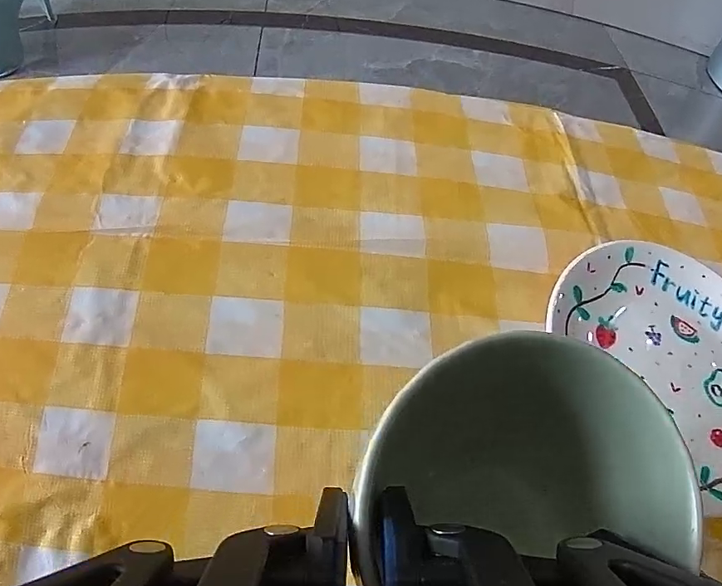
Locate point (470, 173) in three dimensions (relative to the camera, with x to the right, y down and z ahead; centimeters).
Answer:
(5.6, -6.2, 31.6)

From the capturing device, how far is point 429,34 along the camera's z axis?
44.27 inches

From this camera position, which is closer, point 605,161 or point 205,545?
point 205,545

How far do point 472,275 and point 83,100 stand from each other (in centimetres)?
22.9

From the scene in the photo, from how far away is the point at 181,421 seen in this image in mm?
217

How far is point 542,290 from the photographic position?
277 millimetres

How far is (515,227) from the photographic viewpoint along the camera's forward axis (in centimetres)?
29.7

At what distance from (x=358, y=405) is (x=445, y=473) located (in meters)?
0.072

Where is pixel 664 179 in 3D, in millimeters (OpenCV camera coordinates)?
(186, -74, 347)

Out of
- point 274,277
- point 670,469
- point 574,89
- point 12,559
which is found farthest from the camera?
point 574,89

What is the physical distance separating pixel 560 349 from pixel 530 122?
0.783ft

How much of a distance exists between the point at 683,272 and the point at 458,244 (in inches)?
4.76

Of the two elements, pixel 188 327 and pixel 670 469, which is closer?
pixel 670 469

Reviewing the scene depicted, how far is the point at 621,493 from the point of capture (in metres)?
0.155

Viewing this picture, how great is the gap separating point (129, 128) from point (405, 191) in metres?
0.146

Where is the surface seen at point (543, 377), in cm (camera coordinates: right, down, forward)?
(4.8, 2.2, 15.7)

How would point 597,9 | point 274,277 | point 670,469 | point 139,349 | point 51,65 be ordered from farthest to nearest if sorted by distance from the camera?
point 597,9 > point 51,65 > point 274,277 > point 139,349 > point 670,469

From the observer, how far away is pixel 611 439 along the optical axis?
0.156 m

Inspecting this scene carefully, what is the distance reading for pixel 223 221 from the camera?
27.2 centimetres

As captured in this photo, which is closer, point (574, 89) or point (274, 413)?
point (274, 413)

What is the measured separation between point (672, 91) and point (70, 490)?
4.500 ft

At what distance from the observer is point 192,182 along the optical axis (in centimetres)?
28.4

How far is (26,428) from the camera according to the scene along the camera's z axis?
20.5cm
